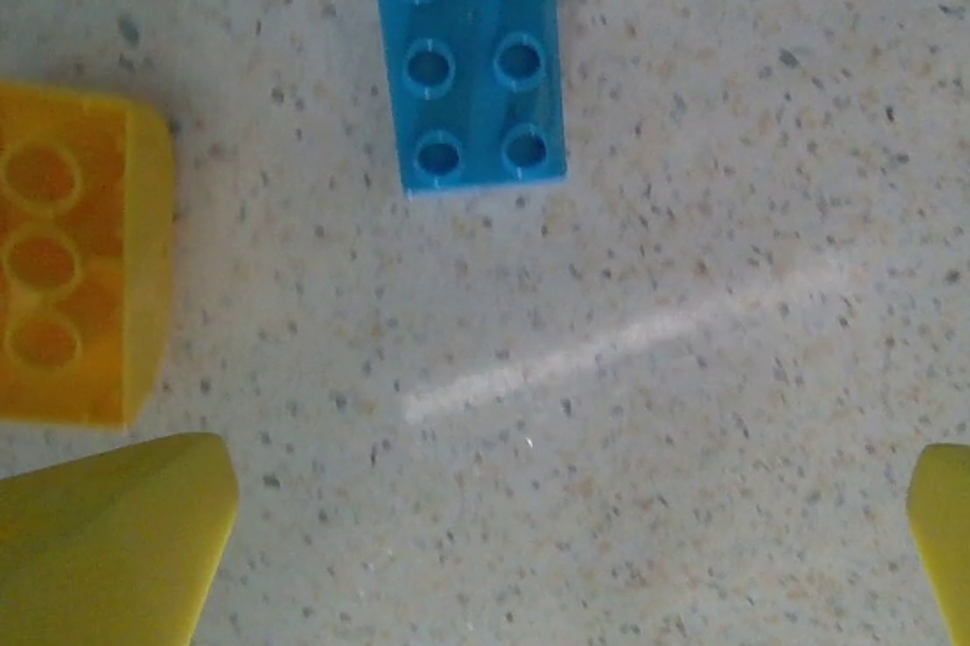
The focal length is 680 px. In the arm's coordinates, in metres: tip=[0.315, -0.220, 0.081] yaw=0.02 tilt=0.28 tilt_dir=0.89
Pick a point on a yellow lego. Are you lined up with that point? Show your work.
Yellow lego: pixel (70, 254)
Going straight down, the gripper lands at: (517, 299)
Offset right in the image ≈ -0.083 m
Offset up in the image ≈ 0.022 m
Image right, in the arm's axes = (cos(yaw), sin(yaw)) = (cos(0.02), sin(0.02)) = (1.000, 0.020)
Image up, in the arm's axes = (-sin(yaw), cos(yaw)) = (-0.020, 1.000)
Move = offset right * image right + offset up * image up = -0.083 * (1.000, 0.020) + 0.022 * (-0.020, 1.000) = (-0.083, 0.020) m
Goal = tip + move = (0.315, -0.220) + (-0.083, 0.020) = (0.232, -0.200) m
Distance to move = sqrt((-0.083)^2 + 0.020^2) = 0.085 m
Lined up (within 0.02 m)? 0.085 >= 0.02, so no
